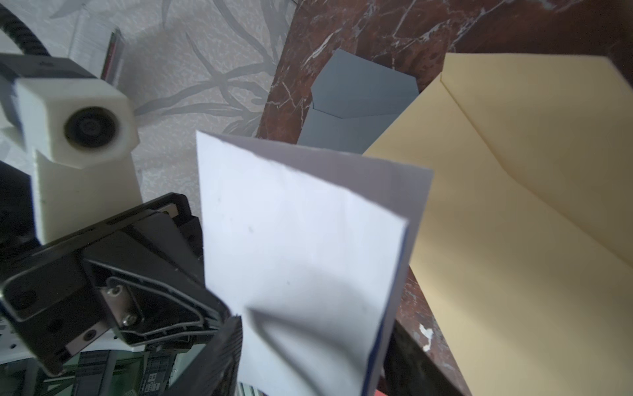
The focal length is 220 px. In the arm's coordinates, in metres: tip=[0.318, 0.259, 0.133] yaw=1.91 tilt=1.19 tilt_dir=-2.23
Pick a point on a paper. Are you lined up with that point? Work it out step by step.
Paper: pixel (300, 240)
Spot straight below the gripper: (311, 326)
Gap right in the image ≈ 0.031 m (measured in the arm's xy plane; from this camera angle, the point appears left of the landing spot)
Gap up in the image ≈ 0.023 m
Image right, in the arm's axes = (cos(yaw), sin(yaw)) = (cos(1.91), sin(1.91)) = (-0.333, 0.943)
Image up, in the arm's axes = (-sin(yaw), cos(yaw)) = (-0.943, -0.333)
Move = gap right * image right + gap up * image up = 0.031 * (-0.333, 0.943) + 0.023 * (-0.943, -0.333) = (-0.032, 0.022) m
Target = tip + move = (0.318, 0.259) + (-0.032, 0.022) = (0.286, 0.281) m
Distance to move = sqrt((-0.032)^2 + 0.022^2) = 0.039 m
Lined up (within 0.02 m)? 0.039 >= 0.02, so no
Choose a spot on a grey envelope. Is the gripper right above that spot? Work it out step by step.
Grey envelope: pixel (356, 113)
Spot straight below the gripper: (311, 326)
Gap right in the image ≈ -0.056 m (measured in the arm's xy plane; from this camera angle, the point appears right of the landing spot)
Gap up in the image ≈ 0.224 m
Image right, in the arm's axes = (cos(yaw), sin(yaw)) = (cos(1.91), sin(1.91)) = (-0.333, 0.943)
Image up, in the arm's axes = (-sin(yaw), cos(yaw)) = (-0.943, -0.333)
Move = gap right * image right + gap up * image up = -0.056 * (-0.333, 0.943) + 0.224 * (-0.943, -0.333) = (-0.193, -0.127) m
Target = tip + move = (0.318, 0.259) + (-0.193, -0.127) = (0.125, 0.132) m
Distance to move = sqrt((-0.193)^2 + (-0.127)^2) = 0.231 m
Lined up (within 0.02 m)? 0.231 >= 0.02, so no
